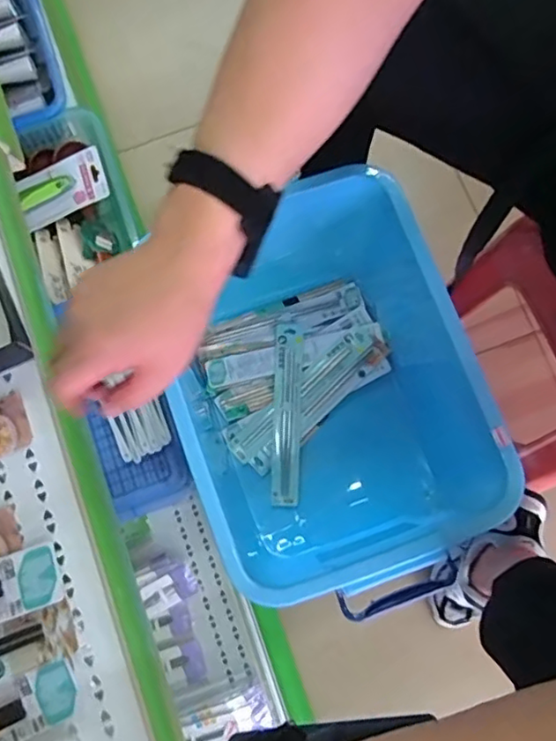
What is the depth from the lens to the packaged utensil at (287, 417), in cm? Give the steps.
Edges: (289, 326), (285, 507)
Physical size across the view ~ 29.8 cm
Size in pixels = sqrt((289 - 285)**2 + (507 - 326)**2) = 181 px
Focal length ~ 590 px
Distance = focal length * physical size / size in pixels = 590 * 29.8 / 181 = 97.1 cm
